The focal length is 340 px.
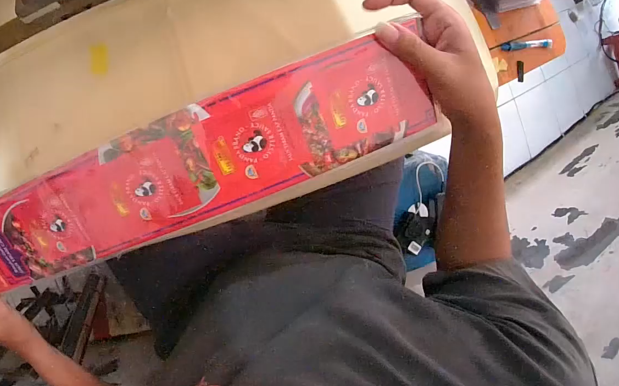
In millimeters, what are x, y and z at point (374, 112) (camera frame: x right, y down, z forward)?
(59, -70, 294)

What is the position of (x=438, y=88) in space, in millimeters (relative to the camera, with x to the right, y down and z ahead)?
(115, -85, 268)

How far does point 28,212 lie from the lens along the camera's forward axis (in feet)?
0.811

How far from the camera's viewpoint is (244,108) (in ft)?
0.873

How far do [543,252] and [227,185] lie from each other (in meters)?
0.800

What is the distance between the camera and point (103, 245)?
0.287 m

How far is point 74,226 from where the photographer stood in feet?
0.881

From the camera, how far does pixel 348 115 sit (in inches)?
11.38

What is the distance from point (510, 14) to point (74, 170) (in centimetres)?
59.2

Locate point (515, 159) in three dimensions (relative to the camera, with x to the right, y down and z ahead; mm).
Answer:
(997, -109, 1400)

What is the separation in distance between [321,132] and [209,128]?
96 millimetres

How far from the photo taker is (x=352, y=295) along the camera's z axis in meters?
0.339

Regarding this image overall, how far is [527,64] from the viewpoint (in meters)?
0.397

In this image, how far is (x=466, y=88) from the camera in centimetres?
26.3

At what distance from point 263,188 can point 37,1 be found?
27.0cm

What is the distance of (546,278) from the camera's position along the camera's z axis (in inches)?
23.92
